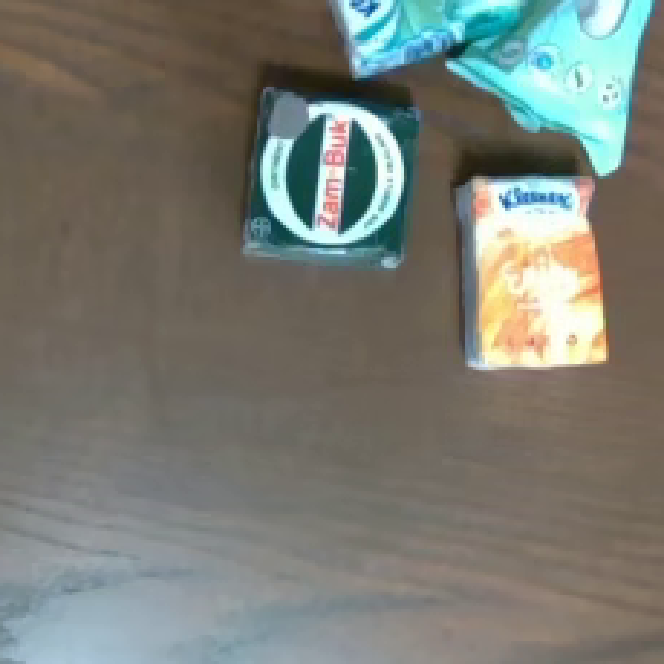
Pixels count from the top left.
Hey, can you tell me if the orange pack is wider than 2 cm?
(a) No (b) Yes
b
In the picture, would the orange pack be moved right or left to get to the green box seen at x=339, y=142?
(a) right (b) left
b
In the image, should the orange pack move up or down to reach the green box seen at x=339, y=142?
(a) down (b) up
b
Is the green box seen at x=339, y=142 narrow enough for a parallel gripper with a 10 cm stroke?
(a) Yes (b) No
a
